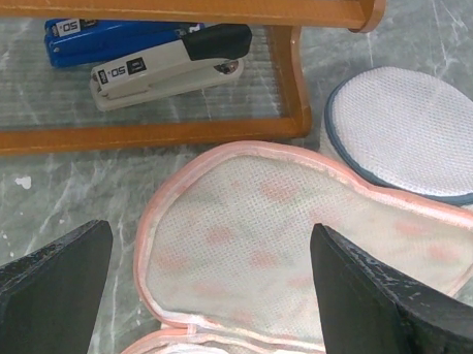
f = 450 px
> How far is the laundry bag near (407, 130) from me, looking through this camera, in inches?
15.4 in
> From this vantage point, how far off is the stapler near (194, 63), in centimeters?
39.6 cm
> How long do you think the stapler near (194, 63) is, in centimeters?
14.7 cm
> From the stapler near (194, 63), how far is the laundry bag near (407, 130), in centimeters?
19.7 cm
